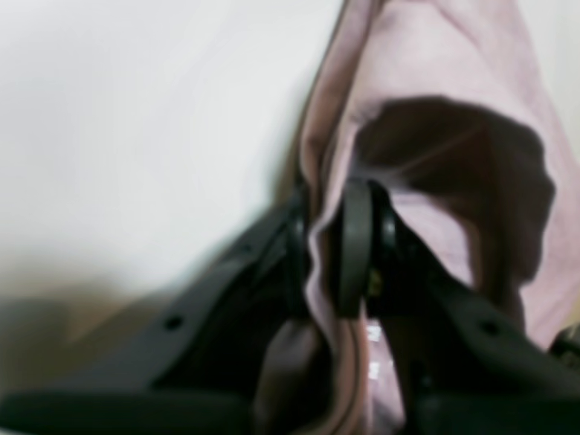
Input: Find the distance between the spot at pixel (166, 150) and the camera. (in metres)
Output: 0.095
Input: Range to the spot at pixel (142, 20)? (in metres)
Output: 0.083
Input: Find the distance between the spot at pixel (169, 137) and the camera. (in metres)
Output: 0.094
